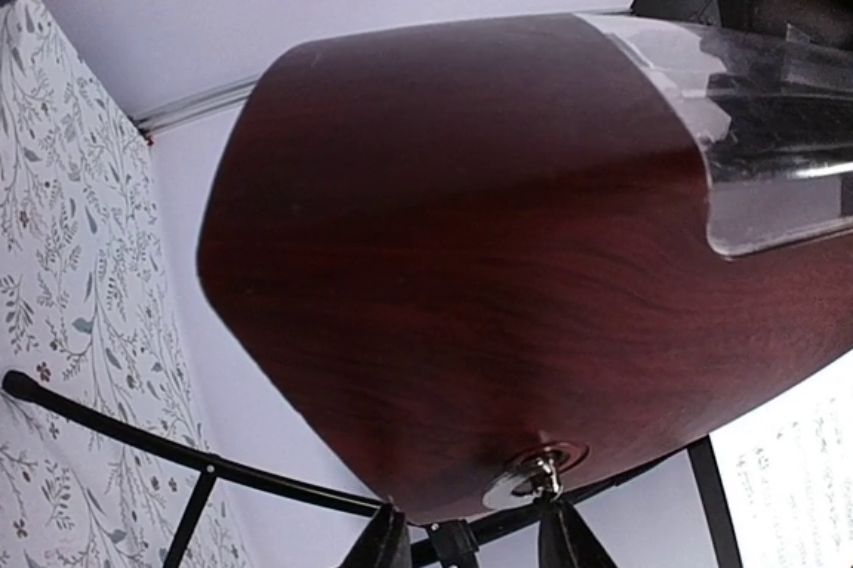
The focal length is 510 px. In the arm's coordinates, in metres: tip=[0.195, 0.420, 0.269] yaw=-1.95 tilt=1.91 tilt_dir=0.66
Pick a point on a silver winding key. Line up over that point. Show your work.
Silver winding key: at (554, 477)
Spot straight below the gripper: (475, 523)
Error right in the picture ≈ 0.000 m
Error up in the picture ≈ -0.008 m (as if seen from straight overhead; perspective puts the point's pixel above the landing spot)
Picture right, in the arm's axes = (cos(yaw), sin(yaw)) = (cos(-1.95), sin(-1.95)) = (-0.370, -0.929)
Picture up, in the arm's axes = (-sin(yaw), cos(yaw)) = (0.929, -0.370)
Move = error right × picture right + error up × picture up = 0.000 × (-0.370, -0.929) + (-0.008) × (0.929, -0.370) = (-0.007, 0.003) m
New position = tip + move = (0.195, 0.420) + (-0.007, 0.003) = (0.188, 0.423) m
Distance to move = √((-0.007)² + 0.003²) = 0.008 m
Lined up before the move (within 0.02 m)? 0.008 < 0.02, so yes
